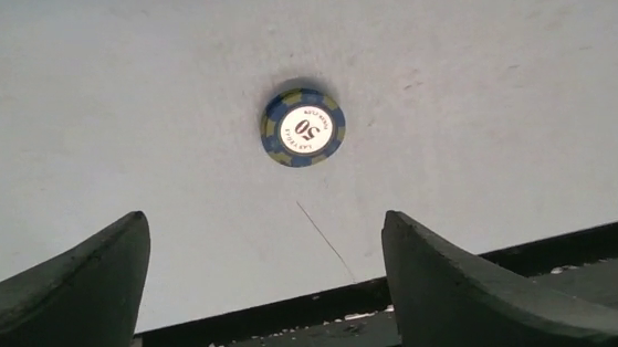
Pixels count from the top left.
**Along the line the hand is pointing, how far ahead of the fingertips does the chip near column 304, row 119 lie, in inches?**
3.5 inches

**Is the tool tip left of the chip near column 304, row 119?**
yep

